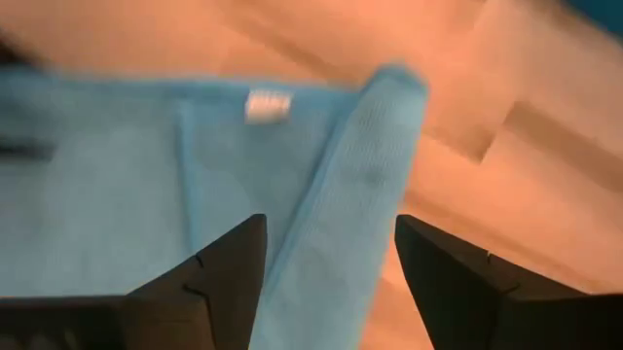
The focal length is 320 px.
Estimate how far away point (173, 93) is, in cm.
17.8
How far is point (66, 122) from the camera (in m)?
0.176
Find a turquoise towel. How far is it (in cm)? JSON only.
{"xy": [169, 163], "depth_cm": 18.1}
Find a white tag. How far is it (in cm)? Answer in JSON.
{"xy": [267, 106], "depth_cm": 18.0}
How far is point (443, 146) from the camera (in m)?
0.186
